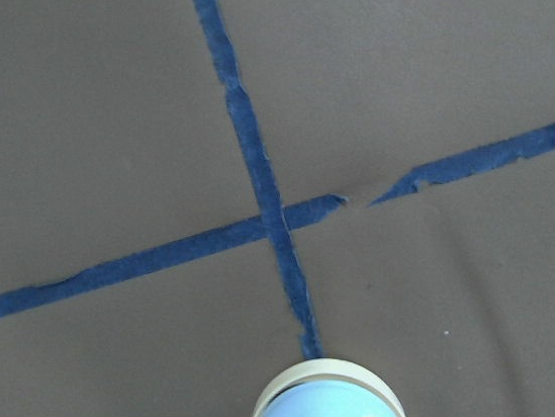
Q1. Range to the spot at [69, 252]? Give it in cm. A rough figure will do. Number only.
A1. 21

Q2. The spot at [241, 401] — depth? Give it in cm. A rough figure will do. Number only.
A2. 20

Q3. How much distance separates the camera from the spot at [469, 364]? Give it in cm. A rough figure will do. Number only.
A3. 19

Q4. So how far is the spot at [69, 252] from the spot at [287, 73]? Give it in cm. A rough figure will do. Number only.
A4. 12

